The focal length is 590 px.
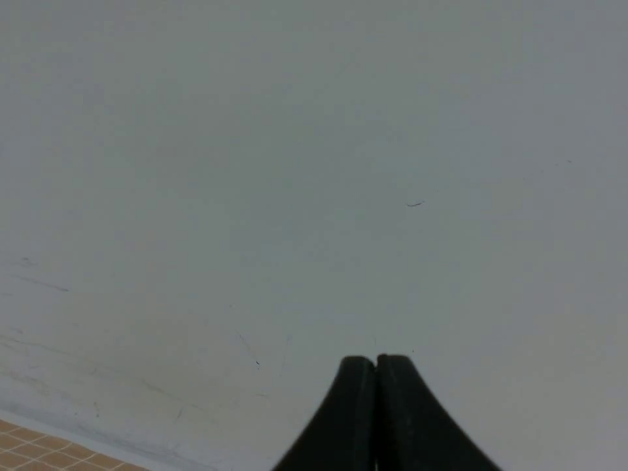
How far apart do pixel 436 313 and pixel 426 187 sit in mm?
67

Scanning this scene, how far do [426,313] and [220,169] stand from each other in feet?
0.439

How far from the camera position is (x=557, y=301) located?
0.963 ft

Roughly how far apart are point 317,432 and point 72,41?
306 millimetres

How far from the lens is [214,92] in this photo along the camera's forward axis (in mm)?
317

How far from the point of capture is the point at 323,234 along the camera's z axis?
0.316 m

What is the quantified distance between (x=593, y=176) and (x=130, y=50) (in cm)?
24.5

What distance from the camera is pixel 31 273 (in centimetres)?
36.5

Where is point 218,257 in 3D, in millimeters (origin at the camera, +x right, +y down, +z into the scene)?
(-53, 12, 332)

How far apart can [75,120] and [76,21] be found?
0.169 ft

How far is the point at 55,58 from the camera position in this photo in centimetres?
33.4

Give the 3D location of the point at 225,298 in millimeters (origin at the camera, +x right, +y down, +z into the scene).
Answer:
(-49, 35, 336)

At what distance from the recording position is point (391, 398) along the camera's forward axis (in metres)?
0.094

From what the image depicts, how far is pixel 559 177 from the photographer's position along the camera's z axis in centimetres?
28.4

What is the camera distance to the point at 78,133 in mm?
337

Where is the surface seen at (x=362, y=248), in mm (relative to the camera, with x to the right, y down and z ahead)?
(26, 7, 312)

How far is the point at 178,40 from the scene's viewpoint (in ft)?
1.041

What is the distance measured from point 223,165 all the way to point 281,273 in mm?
66
